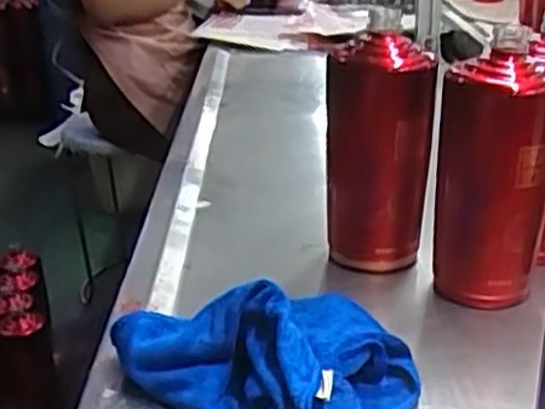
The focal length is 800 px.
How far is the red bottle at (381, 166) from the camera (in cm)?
65.4
